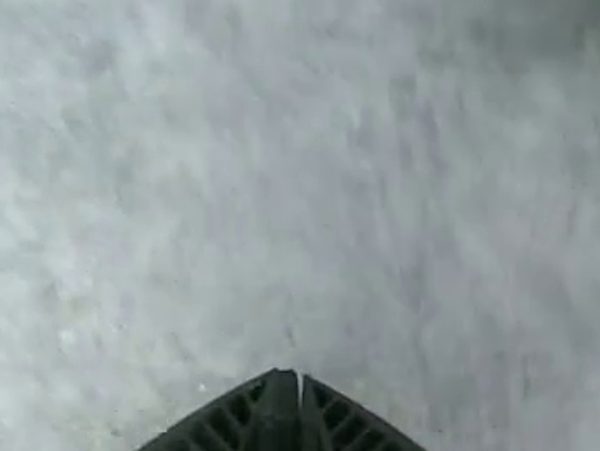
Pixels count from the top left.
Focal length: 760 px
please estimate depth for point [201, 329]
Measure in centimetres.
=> 23.1
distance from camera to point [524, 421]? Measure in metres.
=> 0.234
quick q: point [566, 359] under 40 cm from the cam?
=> yes
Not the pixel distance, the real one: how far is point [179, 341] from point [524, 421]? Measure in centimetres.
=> 11.0
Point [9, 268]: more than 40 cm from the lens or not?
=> no
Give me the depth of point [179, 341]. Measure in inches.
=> 9.1
